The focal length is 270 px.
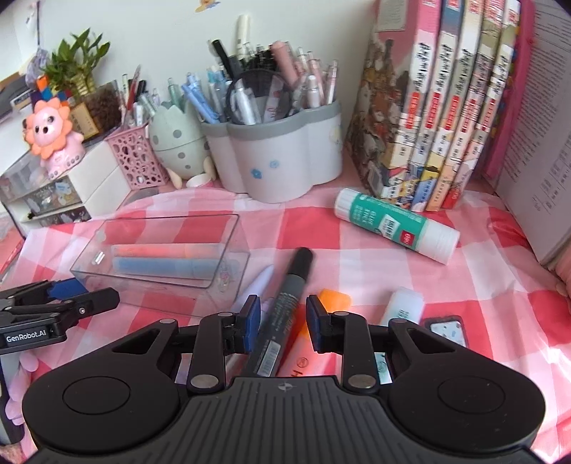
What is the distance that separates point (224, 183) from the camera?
0.308 meters

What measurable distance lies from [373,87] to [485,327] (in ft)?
0.837

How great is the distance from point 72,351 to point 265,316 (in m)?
0.198

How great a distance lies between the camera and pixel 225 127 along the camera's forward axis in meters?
0.242

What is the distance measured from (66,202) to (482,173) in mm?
549

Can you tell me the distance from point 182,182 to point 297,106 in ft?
0.669

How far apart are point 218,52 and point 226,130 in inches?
3.29

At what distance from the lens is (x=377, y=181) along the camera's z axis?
0.806 ft

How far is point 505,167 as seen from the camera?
22.4 cm

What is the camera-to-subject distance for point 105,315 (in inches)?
8.07

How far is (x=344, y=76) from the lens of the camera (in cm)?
30.3

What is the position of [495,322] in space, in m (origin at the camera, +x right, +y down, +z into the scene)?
(0.157, 0.060, 0.147)

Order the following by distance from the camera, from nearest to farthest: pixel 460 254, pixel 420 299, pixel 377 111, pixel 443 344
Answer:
pixel 443 344 < pixel 420 299 < pixel 460 254 < pixel 377 111

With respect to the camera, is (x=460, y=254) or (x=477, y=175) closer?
(x=460, y=254)

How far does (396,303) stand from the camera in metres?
0.165

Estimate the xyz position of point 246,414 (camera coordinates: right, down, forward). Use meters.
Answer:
(-0.008, 0.035, 0.046)

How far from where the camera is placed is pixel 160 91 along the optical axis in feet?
1.045

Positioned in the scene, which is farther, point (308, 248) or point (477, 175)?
point (477, 175)

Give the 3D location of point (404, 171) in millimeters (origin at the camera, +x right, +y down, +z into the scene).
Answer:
(107, -63, 216)

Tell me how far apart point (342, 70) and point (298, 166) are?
0.567ft

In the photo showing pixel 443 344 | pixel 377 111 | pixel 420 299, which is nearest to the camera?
pixel 443 344

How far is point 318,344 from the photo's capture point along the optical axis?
0.318 ft

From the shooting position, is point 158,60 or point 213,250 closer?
point 213,250
